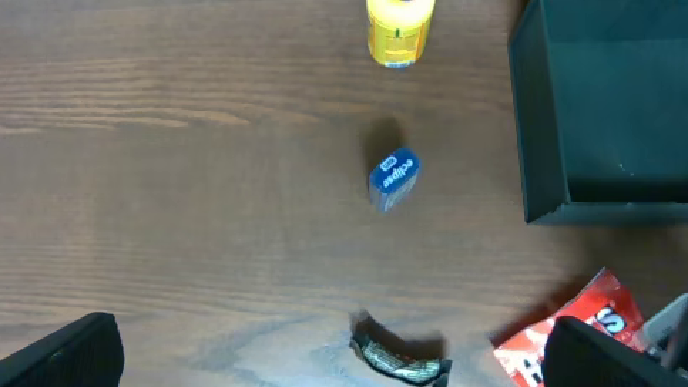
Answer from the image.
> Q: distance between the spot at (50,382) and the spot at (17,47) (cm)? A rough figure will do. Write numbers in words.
Fifty-five centimetres
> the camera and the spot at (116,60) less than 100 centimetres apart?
Yes
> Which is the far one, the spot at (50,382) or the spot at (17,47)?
The spot at (17,47)
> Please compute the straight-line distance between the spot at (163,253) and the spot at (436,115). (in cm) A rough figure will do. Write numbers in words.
Twenty-nine centimetres
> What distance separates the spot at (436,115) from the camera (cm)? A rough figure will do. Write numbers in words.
Forty-four centimetres
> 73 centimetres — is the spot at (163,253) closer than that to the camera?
Yes
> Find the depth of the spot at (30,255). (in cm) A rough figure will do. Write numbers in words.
Forty-three centimetres
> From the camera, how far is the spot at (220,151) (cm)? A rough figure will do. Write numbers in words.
Forty-four centimetres
